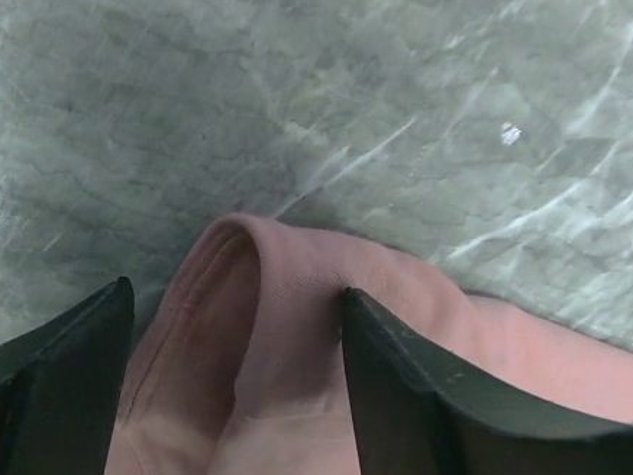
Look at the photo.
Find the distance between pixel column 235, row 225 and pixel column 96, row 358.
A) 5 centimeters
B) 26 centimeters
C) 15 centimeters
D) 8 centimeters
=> A) 5 centimeters
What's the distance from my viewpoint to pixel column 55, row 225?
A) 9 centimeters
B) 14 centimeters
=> B) 14 centimeters
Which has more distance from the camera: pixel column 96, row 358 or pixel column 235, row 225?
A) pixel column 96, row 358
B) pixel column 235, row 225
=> B) pixel column 235, row 225
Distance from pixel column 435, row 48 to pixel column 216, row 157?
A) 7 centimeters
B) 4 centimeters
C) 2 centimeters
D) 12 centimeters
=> A) 7 centimeters
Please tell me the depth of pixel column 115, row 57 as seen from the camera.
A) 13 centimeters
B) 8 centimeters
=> A) 13 centimeters
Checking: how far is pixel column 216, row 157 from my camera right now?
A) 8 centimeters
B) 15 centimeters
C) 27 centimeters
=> B) 15 centimeters
